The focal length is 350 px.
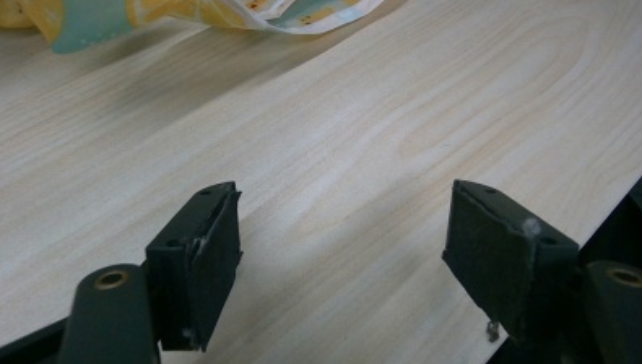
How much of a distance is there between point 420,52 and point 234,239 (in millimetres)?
113

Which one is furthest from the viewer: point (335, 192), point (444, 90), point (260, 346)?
point (444, 90)

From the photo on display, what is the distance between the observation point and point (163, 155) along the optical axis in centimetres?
11.9

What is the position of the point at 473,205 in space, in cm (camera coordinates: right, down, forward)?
(3.3, 0.5, 7.7)

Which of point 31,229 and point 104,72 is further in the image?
point 104,72

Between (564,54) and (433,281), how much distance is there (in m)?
0.129

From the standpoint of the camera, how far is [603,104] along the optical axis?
0.503 ft

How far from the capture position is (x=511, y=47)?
0.160m

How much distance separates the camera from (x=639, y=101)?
0.514 ft

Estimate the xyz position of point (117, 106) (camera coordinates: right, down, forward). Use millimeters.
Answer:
(-73, -27, 124)

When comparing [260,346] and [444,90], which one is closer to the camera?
[260,346]

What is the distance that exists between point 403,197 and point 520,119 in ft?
0.212

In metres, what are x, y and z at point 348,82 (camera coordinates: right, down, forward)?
(0.011, -0.040, 0.141)

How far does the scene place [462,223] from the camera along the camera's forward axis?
0.081 m

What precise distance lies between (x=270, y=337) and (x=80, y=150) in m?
0.087

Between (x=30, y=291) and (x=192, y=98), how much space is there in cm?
7.8

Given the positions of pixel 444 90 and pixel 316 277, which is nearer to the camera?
pixel 316 277

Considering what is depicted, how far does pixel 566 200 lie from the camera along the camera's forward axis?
0.132m

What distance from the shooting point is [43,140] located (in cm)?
11.6

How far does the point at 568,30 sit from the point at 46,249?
0.231 meters

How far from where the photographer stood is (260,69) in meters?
0.138

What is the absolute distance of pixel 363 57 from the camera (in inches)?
5.78

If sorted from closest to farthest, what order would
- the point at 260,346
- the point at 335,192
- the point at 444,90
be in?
the point at 260,346, the point at 335,192, the point at 444,90
